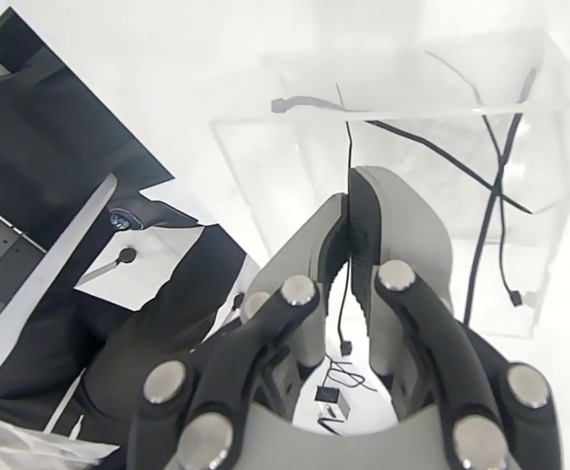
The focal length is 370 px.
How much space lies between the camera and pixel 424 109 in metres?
0.115

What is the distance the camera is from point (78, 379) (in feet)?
3.150

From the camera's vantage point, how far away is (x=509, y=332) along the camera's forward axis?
191 millimetres

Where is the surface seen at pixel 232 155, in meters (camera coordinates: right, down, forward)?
(-0.022, -0.036, 0.162)

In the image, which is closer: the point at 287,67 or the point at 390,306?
the point at 390,306

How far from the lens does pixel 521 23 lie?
0.279 ft

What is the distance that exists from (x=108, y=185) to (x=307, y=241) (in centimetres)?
59.4

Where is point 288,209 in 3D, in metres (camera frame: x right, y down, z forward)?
(0.003, -0.014, 0.176)

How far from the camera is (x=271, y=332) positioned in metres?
0.084

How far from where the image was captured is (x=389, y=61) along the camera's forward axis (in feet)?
0.351

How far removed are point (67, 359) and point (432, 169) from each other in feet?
3.207

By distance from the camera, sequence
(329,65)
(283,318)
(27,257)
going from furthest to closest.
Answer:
(27,257), (329,65), (283,318)

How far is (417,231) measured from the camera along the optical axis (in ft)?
0.323

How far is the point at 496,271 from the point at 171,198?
63.9cm

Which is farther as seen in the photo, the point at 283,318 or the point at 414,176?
the point at 414,176

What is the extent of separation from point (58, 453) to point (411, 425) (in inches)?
46.15

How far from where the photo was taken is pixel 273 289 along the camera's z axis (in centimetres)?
9.6

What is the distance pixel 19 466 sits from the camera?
101.0 cm

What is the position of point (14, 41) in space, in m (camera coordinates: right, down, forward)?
(-0.375, -0.281, 0.558)

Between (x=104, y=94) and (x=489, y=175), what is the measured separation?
160 millimetres

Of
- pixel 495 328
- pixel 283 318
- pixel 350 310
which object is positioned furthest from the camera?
pixel 350 310

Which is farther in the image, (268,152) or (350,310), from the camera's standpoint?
(350,310)
